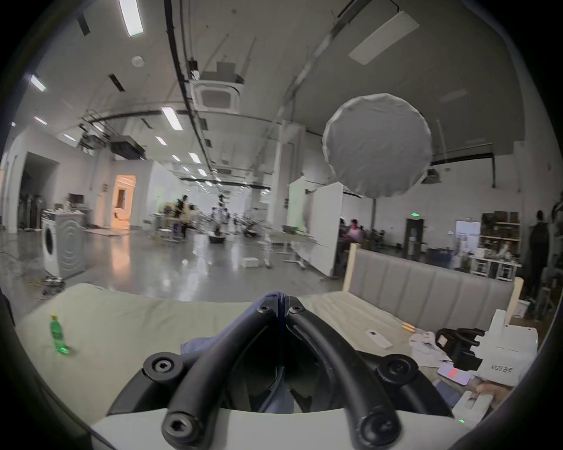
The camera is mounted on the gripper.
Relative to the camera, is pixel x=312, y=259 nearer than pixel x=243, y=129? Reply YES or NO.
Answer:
YES
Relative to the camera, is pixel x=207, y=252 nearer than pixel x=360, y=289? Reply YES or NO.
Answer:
NO
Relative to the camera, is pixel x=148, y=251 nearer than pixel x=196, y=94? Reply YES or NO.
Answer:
NO
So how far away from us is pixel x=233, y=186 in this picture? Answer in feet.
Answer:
25 ft
